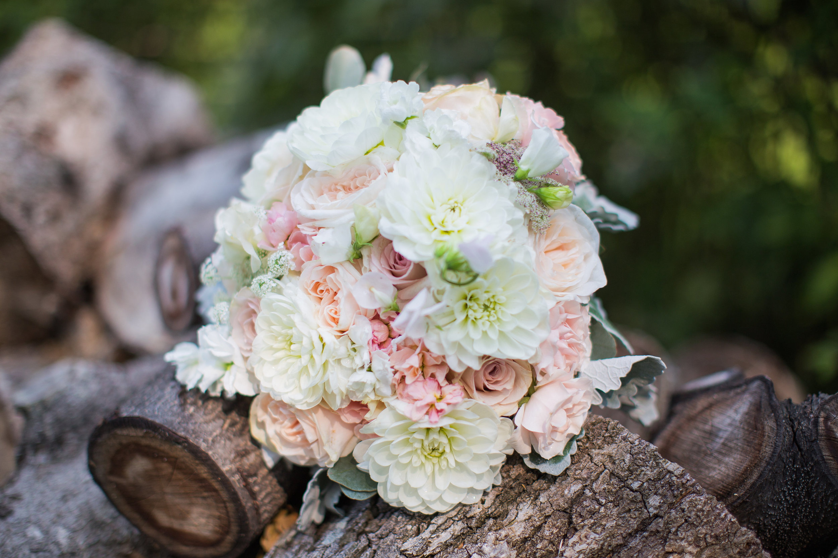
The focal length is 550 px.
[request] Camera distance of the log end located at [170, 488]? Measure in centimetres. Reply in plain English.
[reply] The estimated depth of the log end located at [170, 488] from the camera is 37.2 centimetres.
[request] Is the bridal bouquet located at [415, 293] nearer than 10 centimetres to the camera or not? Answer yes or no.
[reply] No
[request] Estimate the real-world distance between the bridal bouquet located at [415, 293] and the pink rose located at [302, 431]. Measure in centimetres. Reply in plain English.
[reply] Taking depth into account, the bridal bouquet located at [415, 293] and the pink rose located at [302, 431] are 11.6 centimetres apart.
